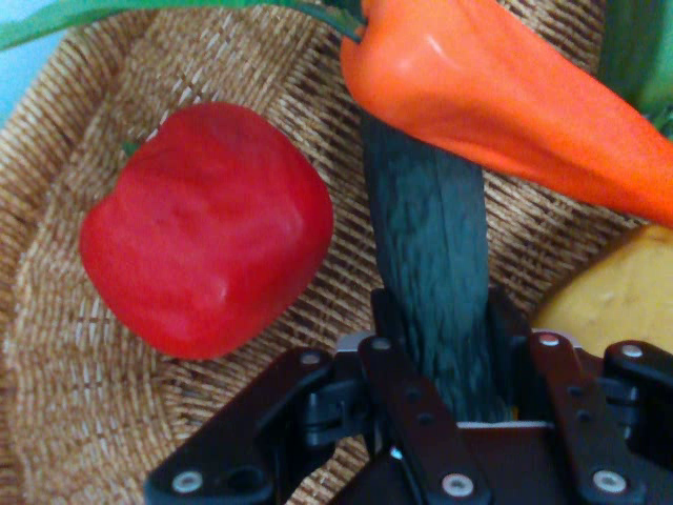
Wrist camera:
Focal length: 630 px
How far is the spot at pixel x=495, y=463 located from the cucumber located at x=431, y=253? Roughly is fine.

The segment joining the spot at pixel x=495, y=463 and the cucumber located at x=431, y=253 has a length of 3in.

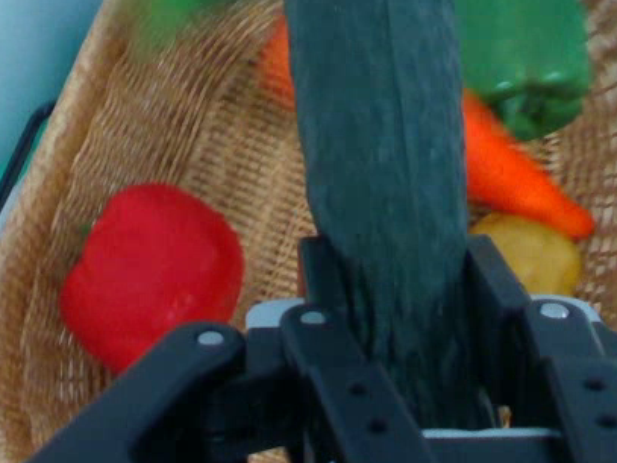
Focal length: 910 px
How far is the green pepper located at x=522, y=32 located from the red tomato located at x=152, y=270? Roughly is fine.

The segment joining the green pepper located at x=522, y=32 and the red tomato located at x=152, y=270 has a length of 7in.

